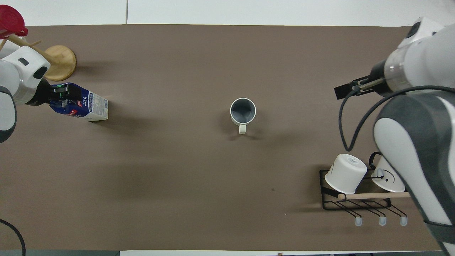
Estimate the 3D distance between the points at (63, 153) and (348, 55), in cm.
106.6
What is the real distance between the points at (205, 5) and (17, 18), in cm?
57.1
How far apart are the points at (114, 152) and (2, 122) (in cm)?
41.5
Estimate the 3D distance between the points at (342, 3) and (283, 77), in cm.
37.0
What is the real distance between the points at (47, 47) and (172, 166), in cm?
63.5
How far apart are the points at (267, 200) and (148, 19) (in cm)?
78.5
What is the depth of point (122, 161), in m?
0.841
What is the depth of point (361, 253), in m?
0.818
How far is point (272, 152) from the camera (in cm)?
84.9
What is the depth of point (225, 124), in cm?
85.5
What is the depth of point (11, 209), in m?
0.817
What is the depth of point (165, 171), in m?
0.843
